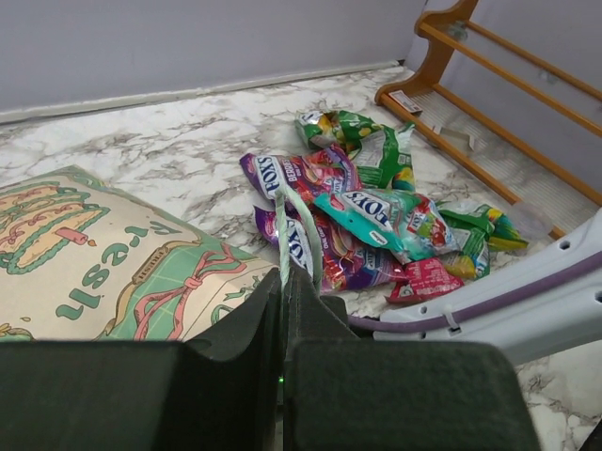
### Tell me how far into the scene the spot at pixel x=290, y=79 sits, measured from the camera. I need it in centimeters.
75.5 centimetres

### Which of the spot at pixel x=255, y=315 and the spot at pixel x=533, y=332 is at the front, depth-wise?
the spot at pixel x=255, y=315

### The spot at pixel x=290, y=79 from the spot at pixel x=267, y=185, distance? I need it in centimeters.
36.9 centimetres

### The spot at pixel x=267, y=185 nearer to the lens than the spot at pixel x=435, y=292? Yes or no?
no

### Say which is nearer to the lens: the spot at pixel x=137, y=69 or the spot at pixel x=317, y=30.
the spot at pixel x=137, y=69

